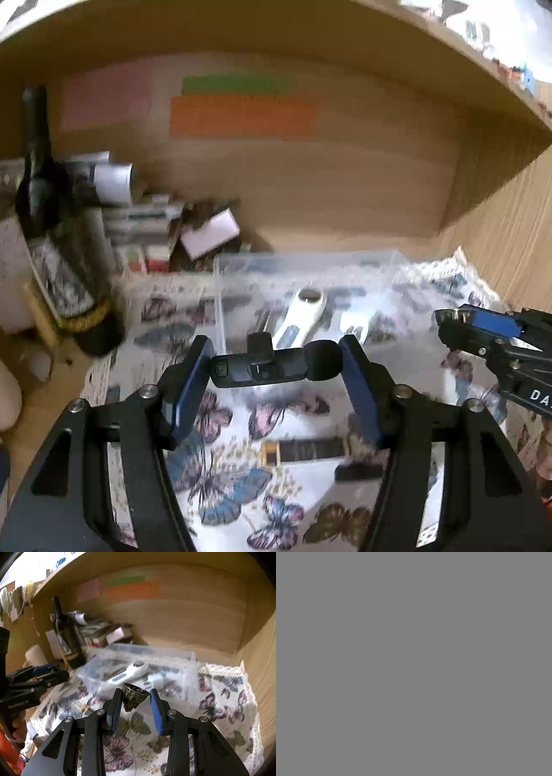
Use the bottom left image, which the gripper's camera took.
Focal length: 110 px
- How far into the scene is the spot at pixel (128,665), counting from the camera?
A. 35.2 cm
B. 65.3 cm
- A. 35.2 cm
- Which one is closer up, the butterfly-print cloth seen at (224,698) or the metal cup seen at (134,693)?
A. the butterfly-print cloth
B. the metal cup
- B. the metal cup
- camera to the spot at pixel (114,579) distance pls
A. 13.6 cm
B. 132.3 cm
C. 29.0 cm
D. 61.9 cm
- C. 29.0 cm
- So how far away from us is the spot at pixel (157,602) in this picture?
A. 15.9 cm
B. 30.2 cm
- B. 30.2 cm
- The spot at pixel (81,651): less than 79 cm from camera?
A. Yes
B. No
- A. Yes
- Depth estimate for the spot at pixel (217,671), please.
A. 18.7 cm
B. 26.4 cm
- B. 26.4 cm
